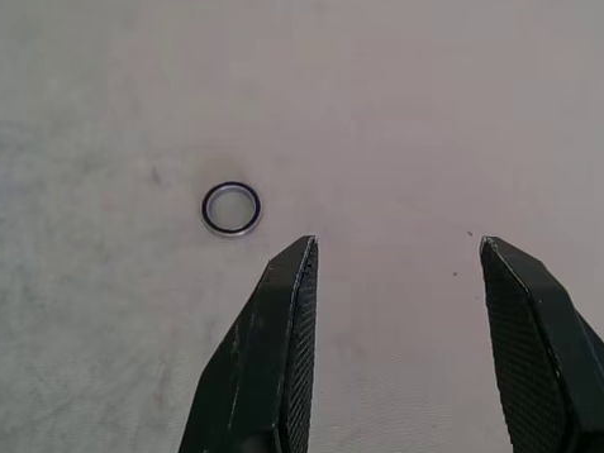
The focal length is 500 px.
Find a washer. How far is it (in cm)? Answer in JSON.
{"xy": [229, 208], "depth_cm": 16.6}
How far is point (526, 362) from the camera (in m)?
0.07
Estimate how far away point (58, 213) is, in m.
0.16
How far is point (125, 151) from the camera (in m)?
0.17
